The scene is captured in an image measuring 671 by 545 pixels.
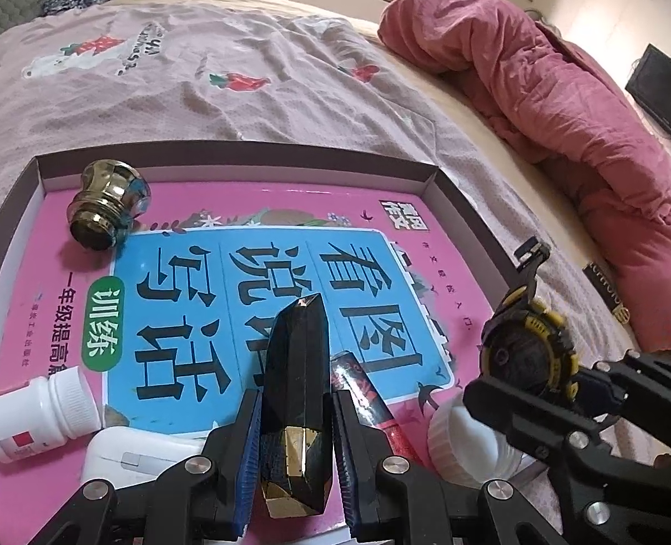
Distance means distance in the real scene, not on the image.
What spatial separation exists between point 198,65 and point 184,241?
31.4 cm

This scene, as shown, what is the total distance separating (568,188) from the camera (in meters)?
0.582

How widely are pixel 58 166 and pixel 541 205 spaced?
593 mm

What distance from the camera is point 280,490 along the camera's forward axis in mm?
86

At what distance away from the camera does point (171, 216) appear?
0.598 ft

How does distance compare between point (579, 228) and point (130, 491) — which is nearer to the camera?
point (130, 491)

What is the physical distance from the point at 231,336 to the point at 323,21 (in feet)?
2.633

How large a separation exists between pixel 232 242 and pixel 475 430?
0.515 ft

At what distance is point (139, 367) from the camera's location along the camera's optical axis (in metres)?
0.122

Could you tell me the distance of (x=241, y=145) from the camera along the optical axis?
8.18 inches

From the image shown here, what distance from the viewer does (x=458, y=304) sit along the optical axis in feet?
0.691

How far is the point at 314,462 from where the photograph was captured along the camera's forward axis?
0.301 ft

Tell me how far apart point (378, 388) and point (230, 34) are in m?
0.591

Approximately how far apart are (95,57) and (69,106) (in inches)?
6.83

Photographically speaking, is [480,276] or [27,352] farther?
[480,276]

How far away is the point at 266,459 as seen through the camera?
0.309 ft

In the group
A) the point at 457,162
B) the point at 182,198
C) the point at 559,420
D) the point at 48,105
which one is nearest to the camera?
the point at 559,420

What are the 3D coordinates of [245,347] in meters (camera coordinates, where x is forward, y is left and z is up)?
(0.145, 0.039, -0.033)

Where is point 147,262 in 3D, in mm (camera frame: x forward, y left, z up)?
(157, 96, 7)

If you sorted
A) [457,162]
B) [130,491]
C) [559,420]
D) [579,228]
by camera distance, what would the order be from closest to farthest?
[130,491] → [559,420] → [457,162] → [579,228]

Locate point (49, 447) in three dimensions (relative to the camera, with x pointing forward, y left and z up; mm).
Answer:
(75, 98, -58)

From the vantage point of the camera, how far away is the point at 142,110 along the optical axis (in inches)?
10.07

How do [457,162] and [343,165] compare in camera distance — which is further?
[457,162]
